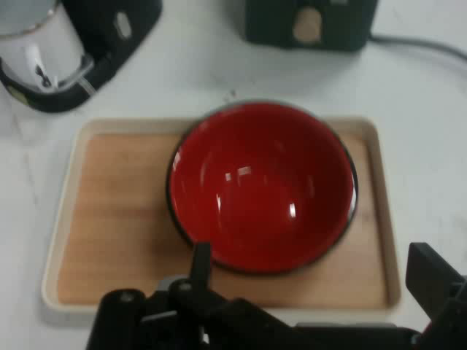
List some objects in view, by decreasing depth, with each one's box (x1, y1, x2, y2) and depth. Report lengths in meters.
black coffee machine: [0, 0, 162, 112]; 0.445 m
white metal cup: [0, 0, 85, 93]; 0.402 m
red bowl: [167, 102, 357, 274]; 0.398 m
wooden tray: [42, 120, 400, 312]; 0.396 m

